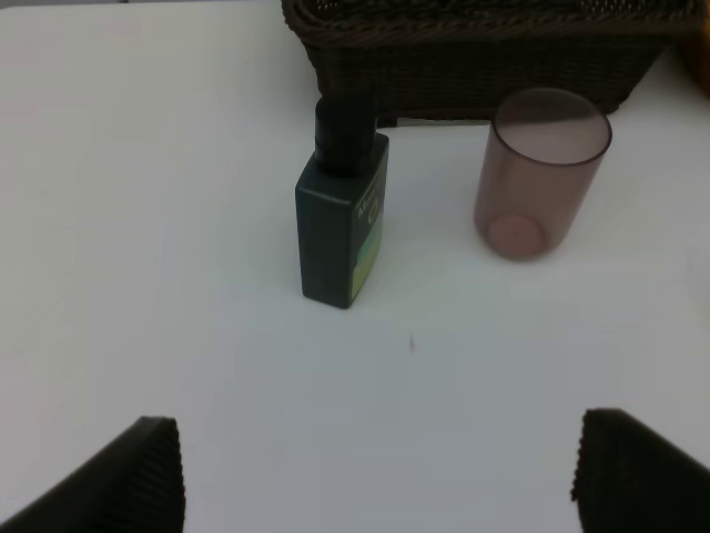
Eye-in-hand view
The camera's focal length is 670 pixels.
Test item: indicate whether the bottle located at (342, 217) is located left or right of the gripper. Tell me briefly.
Measured against the claw, the bottle located at (342, 217) lies left.
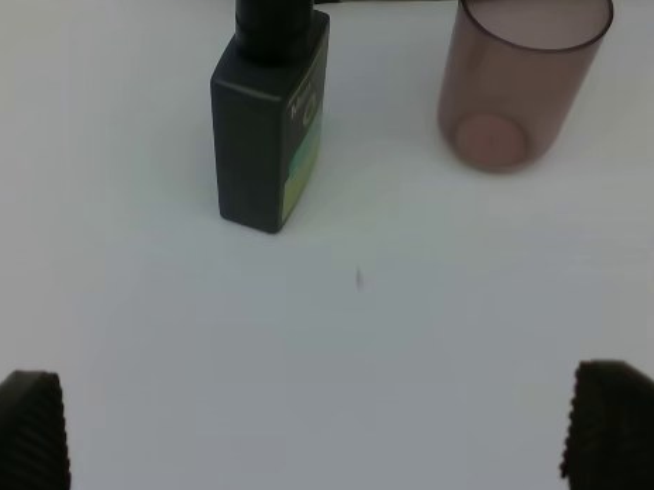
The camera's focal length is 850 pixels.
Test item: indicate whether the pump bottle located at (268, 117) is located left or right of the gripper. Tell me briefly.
Measured against the claw, the pump bottle located at (268, 117) lies left.
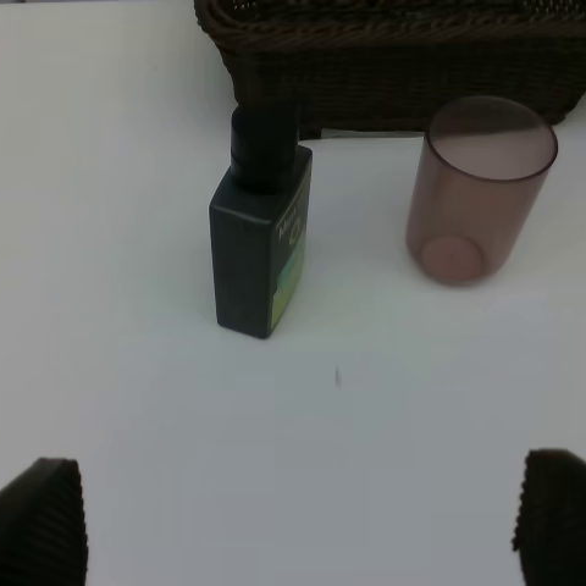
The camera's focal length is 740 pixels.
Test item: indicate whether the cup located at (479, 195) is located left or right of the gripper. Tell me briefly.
Measured against the claw, the cup located at (479, 195) lies right.
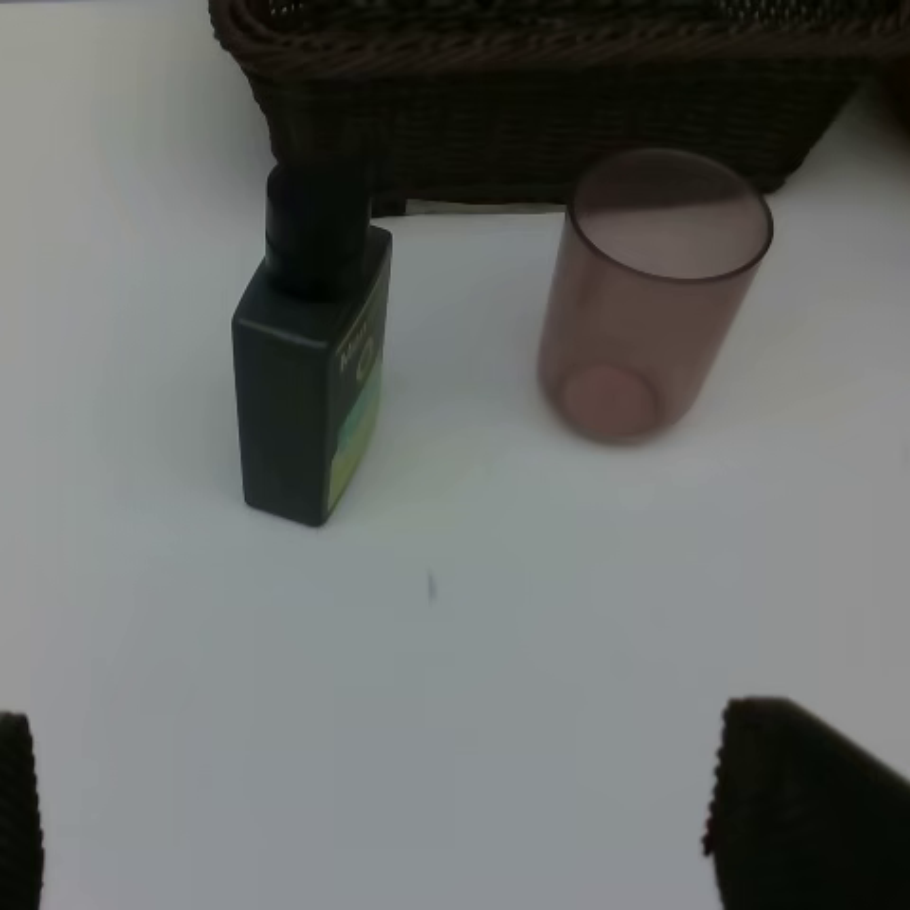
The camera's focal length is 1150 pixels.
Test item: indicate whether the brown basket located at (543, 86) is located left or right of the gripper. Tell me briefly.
Measured against the claw, the brown basket located at (543, 86) lies right.
